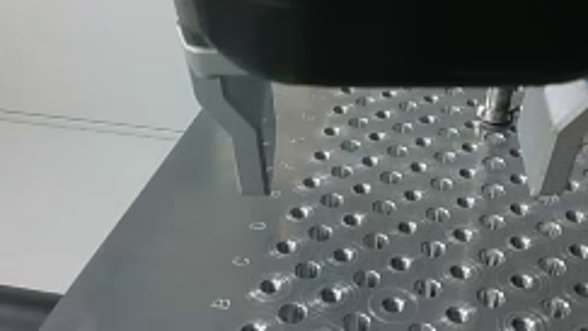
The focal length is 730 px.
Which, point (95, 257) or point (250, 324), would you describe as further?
point (95, 257)

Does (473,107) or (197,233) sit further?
(473,107)

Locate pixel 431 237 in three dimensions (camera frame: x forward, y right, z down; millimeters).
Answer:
(258, 49, 26)

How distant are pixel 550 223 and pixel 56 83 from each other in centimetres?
145.3

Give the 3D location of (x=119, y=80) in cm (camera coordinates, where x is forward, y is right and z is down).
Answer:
(153.7, -35.7, -17.5)

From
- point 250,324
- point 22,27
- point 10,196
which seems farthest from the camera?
point 22,27

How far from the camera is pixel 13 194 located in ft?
4.685

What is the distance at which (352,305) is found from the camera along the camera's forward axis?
232 mm

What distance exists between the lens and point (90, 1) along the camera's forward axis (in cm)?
144.9

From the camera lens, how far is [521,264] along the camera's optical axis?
0.807ft

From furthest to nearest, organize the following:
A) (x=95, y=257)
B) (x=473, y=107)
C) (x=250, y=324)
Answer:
(x=473, y=107)
(x=95, y=257)
(x=250, y=324)

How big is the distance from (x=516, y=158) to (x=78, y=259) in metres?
1.073

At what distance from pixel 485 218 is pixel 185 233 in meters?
0.109

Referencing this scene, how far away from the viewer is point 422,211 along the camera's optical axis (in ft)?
0.892

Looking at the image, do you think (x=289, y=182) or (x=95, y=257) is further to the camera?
(x=289, y=182)

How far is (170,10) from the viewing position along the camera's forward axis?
1.419 meters

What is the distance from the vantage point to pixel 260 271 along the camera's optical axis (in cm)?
24.6

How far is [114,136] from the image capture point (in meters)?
1.592

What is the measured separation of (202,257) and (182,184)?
4.4 centimetres

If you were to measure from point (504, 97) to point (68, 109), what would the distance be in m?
1.415

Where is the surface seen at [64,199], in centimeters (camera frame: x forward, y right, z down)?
(140.9, -42.6, 6.2)

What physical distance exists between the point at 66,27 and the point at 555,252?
1.391m

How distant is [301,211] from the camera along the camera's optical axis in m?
0.273
